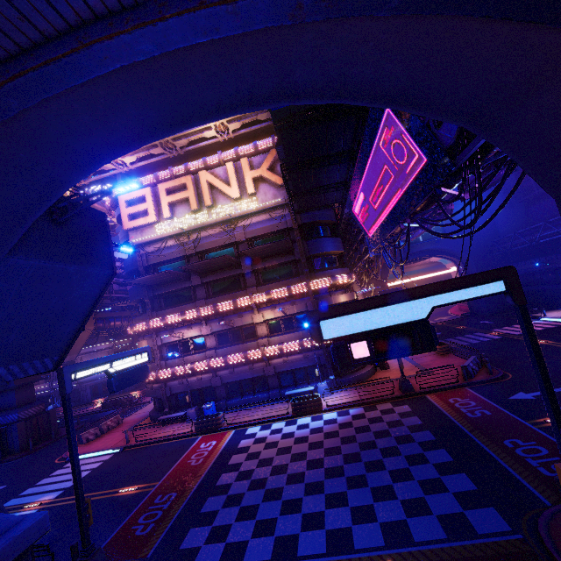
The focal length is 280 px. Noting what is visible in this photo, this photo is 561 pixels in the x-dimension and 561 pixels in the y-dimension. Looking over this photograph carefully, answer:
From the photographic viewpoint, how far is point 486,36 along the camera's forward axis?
12.8ft

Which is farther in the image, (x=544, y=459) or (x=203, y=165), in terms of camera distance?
(x=203, y=165)

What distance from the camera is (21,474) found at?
2150cm

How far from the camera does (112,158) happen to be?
659 centimetres

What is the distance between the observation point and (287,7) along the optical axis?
332 centimetres

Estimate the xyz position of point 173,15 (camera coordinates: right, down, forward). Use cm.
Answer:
(-126, -314, 333)

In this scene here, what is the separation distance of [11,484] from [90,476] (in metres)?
7.25

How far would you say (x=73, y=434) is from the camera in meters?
10.1

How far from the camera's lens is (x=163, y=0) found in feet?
11.0

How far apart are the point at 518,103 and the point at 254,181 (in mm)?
22460

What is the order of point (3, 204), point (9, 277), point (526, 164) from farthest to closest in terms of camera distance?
point (9, 277) → point (3, 204) → point (526, 164)

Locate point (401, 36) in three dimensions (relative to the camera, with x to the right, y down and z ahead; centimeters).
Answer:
(184, -372, 428)

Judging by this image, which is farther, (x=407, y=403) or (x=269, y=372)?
(x=269, y=372)

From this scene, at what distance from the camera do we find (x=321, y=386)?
22.7 metres

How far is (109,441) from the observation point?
24.0m

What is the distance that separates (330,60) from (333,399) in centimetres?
2137

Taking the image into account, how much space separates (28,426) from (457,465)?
122 feet

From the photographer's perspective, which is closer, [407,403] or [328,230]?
[407,403]

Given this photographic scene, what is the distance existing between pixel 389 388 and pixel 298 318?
9.20 m

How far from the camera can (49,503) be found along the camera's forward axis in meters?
16.0

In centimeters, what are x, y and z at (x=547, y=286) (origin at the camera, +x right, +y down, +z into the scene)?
(3348, 71, 3519)

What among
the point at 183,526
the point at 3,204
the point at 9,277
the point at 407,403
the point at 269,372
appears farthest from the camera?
the point at 269,372

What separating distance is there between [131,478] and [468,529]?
681 inches
